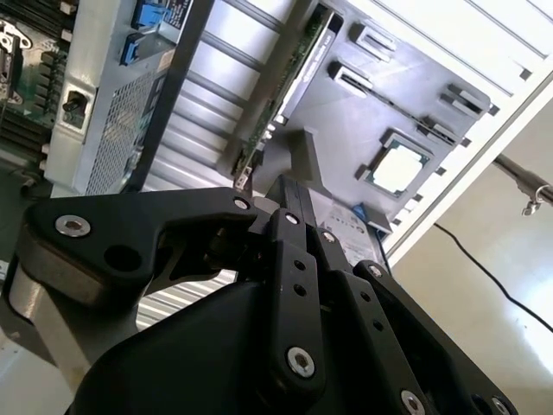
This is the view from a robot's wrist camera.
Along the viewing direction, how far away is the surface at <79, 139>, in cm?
19.1

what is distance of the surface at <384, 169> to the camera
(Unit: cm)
36.3

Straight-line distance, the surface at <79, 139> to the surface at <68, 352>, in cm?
16.1

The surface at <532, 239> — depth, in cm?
153.1

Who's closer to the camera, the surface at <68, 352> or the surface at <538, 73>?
surface at <68, 352>

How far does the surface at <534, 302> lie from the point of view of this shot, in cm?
174.3

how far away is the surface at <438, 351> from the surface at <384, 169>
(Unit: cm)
29.3

